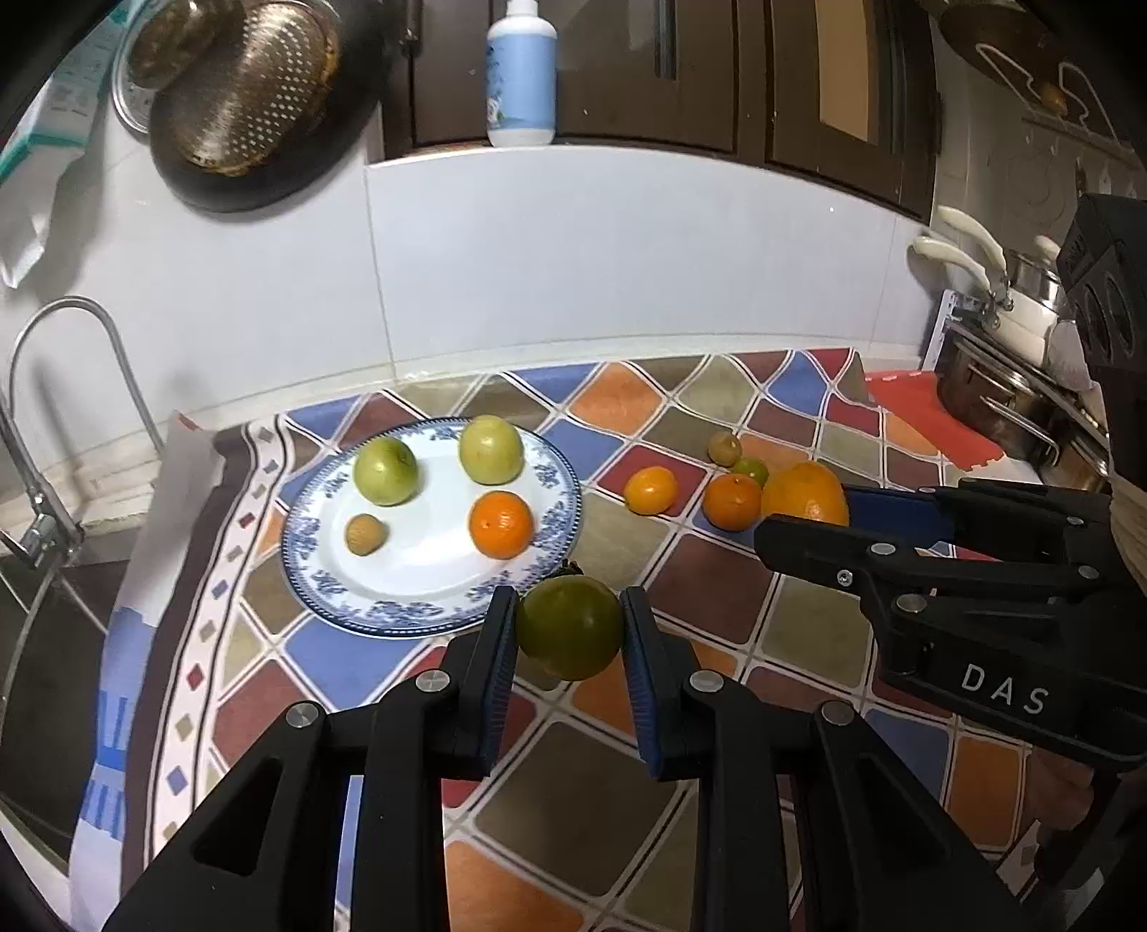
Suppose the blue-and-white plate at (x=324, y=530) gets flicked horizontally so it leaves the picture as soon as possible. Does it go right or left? left
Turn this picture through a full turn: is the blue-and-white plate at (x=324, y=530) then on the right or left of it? left
